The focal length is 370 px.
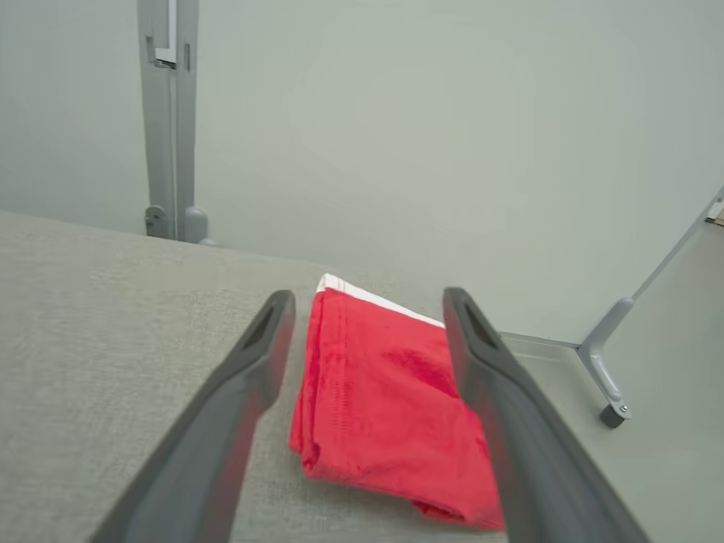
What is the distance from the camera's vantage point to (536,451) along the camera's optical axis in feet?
0.203

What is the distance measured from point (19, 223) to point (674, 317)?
2023 millimetres

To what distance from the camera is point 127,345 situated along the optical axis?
0.817 ft

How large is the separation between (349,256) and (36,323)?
543 millimetres

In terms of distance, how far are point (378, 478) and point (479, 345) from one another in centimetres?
13.6

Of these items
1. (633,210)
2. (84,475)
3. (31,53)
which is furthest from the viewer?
(633,210)

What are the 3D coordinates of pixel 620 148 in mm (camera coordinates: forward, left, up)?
(639, -446, 213)

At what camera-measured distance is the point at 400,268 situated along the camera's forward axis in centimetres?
76.5

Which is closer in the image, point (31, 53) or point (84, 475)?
point (84, 475)

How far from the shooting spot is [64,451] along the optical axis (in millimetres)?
186

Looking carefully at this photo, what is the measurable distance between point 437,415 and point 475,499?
0.051 meters

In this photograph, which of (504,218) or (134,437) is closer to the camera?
(134,437)

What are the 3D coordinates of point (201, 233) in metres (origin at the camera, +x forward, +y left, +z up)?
(0.685, 0.300, 0.071)

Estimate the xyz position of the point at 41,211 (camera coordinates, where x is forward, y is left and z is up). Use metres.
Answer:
(0.618, 0.561, 0.105)

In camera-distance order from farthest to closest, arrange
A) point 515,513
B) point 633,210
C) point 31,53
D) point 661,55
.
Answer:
point 633,210 > point 661,55 > point 31,53 > point 515,513

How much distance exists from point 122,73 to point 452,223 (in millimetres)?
586

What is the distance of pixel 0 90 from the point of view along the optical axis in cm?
50.6

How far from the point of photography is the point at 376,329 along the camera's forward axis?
26.1cm

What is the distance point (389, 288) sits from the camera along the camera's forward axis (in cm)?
41.1

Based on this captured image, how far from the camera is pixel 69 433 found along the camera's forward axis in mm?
194

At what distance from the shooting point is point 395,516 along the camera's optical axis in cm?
21.4

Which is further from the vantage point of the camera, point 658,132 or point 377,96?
point 658,132

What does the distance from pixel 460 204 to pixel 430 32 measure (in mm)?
285
